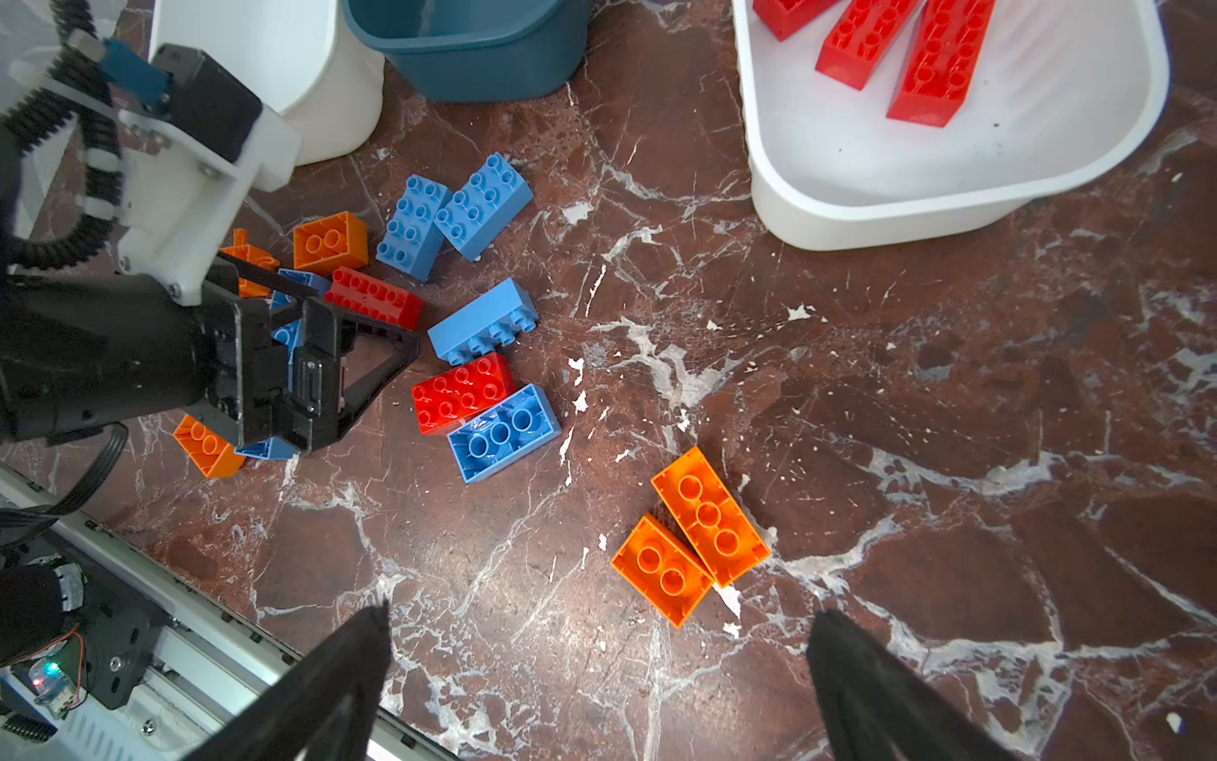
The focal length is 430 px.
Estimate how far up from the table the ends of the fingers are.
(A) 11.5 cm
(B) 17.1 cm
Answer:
(B) 17.1 cm
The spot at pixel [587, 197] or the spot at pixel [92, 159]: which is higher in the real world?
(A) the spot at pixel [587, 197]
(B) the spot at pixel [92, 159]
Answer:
(B) the spot at pixel [92, 159]
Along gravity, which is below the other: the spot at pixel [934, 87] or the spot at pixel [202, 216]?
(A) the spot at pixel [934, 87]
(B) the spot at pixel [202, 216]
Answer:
(A) the spot at pixel [934, 87]
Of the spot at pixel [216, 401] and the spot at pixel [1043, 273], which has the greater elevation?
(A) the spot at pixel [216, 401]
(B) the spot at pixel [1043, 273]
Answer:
(A) the spot at pixel [216, 401]
